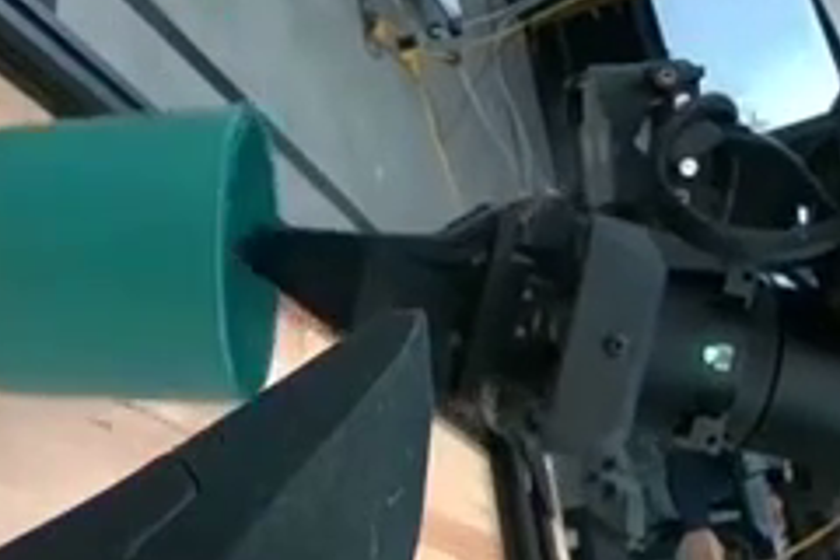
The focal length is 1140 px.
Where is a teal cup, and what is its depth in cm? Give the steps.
Position in the image: (19, 264)
Edges: (35, 127), (35, 390)
Apparent size = 390 - 127 = 263 px
Physical size ~ 6.4 cm
Distance from the camera = focal length * physical size / apparent size = 1140 * 6.4 / 263 = 27.7 cm
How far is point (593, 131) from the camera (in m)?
0.347
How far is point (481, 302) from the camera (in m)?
0.314
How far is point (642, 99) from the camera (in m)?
0.335
